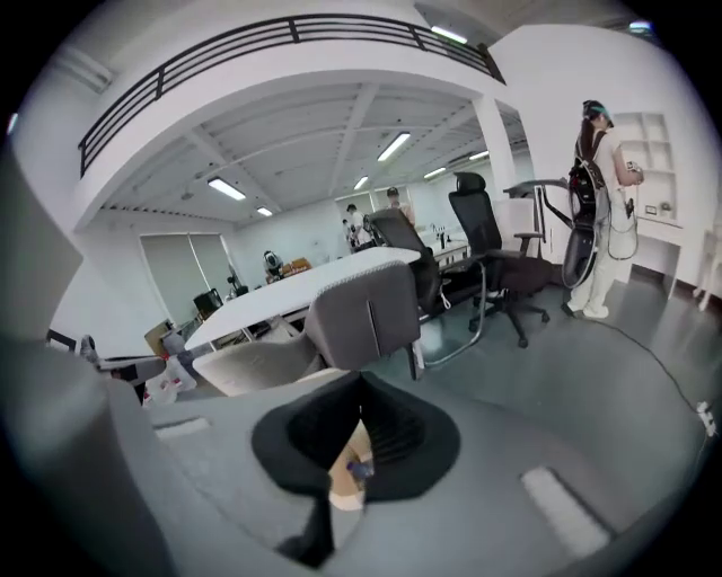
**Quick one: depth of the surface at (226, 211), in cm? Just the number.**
382.9

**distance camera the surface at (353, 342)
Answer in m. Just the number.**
0.570

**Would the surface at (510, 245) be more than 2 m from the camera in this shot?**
No.

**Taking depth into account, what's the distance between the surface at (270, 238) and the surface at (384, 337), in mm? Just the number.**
5527

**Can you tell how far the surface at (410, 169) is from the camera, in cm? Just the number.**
466.1

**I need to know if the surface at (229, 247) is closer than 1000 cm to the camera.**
Yes.

